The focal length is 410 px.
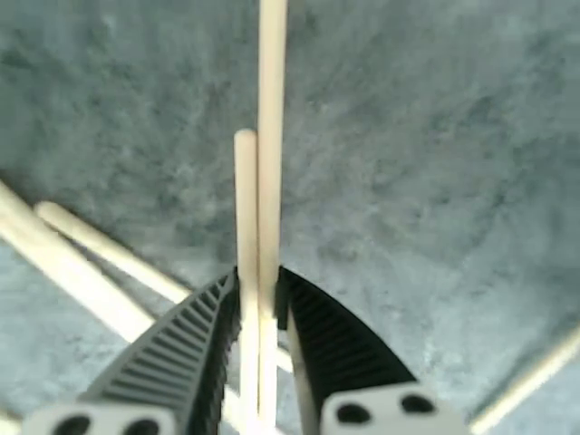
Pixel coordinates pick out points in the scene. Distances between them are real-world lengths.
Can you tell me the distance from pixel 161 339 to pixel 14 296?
7.8 centimetres

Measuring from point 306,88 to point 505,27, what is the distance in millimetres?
63

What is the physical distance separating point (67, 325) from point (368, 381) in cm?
11.5

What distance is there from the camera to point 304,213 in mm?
140

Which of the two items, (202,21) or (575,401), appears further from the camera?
(575,401)

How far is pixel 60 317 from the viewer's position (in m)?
0.145

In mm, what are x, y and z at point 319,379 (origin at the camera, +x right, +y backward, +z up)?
(6, -85, -33)

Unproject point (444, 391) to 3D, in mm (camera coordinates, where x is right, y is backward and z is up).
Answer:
(69, -182, -76)

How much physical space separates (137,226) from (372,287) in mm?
88

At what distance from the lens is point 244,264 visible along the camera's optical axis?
0.413ft

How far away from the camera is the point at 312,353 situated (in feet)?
0.302

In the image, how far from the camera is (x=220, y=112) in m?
0.126

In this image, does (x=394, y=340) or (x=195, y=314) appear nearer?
(x=195, y=314)

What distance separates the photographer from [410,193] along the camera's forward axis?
143 mm

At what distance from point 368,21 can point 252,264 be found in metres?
0.079

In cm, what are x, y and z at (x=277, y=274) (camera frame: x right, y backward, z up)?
(-0.3, -12.6, -1.7)

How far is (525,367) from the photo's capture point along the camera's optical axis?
0.181m

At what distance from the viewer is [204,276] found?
147 mm

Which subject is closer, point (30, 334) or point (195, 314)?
point (195, 314)

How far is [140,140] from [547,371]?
19.5 centimetres

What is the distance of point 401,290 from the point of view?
0.159 metres
